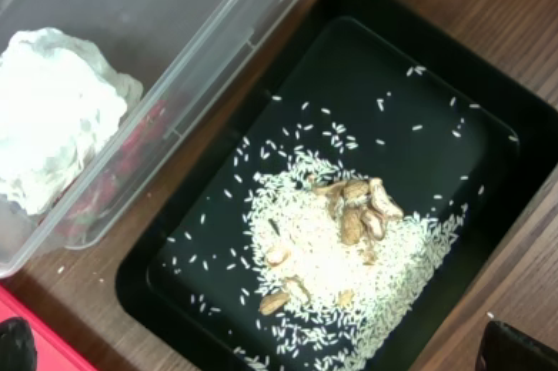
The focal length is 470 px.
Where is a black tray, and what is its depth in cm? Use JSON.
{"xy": [363, 39], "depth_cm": 33.7}
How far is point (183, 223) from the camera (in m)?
0.34
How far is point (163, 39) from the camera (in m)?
0.35
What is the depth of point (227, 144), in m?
0.33
